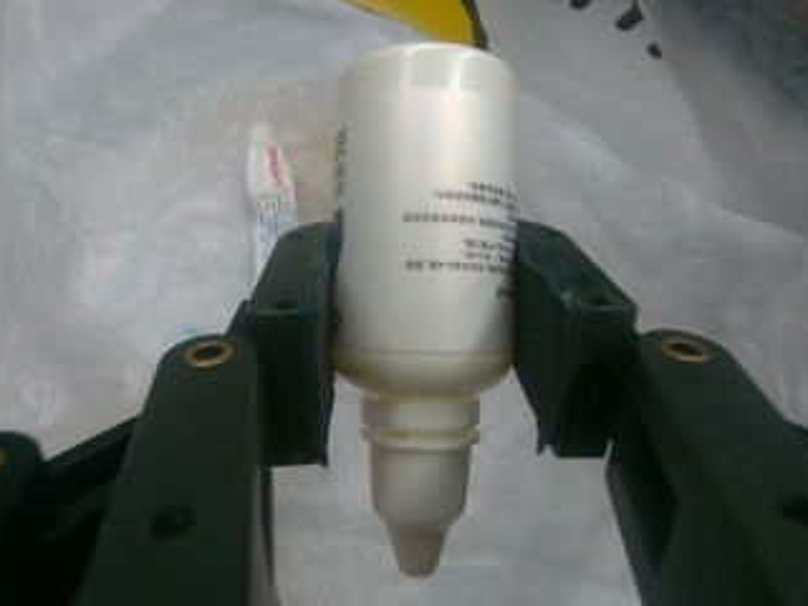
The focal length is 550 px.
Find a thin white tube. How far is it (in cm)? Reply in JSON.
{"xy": [271, 190], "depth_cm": 24.8}
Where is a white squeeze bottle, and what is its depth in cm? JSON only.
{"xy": [427, 213], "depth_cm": 8.8}
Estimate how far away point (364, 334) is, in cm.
9.5
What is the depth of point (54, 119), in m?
0.242
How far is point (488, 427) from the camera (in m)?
0.209
